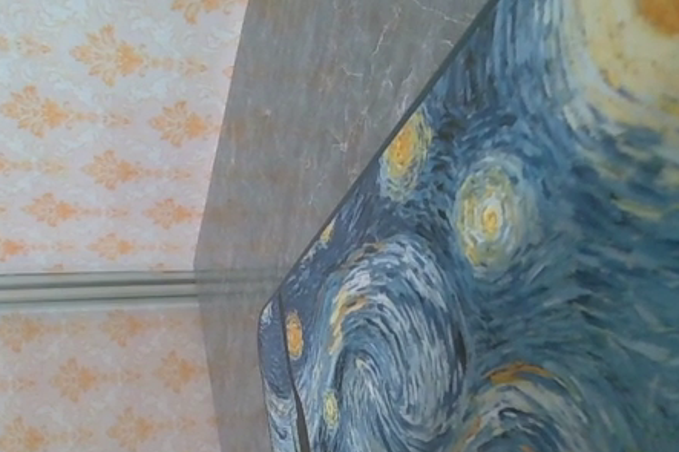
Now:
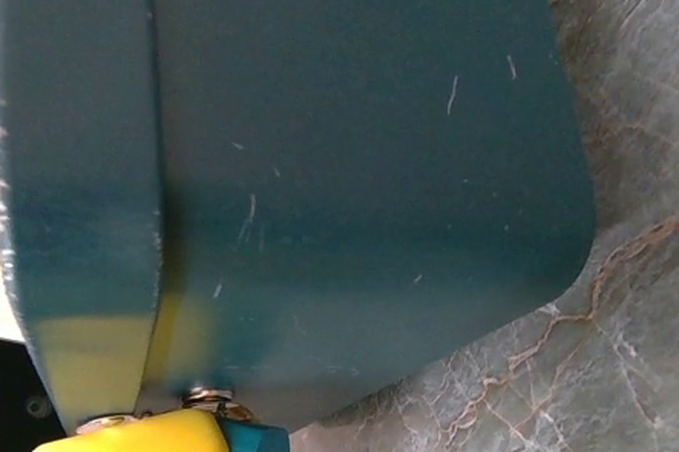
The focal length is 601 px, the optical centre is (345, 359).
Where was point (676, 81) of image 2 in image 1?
out of view
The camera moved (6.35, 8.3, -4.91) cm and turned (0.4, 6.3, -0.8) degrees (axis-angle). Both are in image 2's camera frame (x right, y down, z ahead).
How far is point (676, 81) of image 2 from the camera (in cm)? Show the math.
Same point in image 1: out of view, so can't triangulate
Estimated depth ~ 9.7 cm
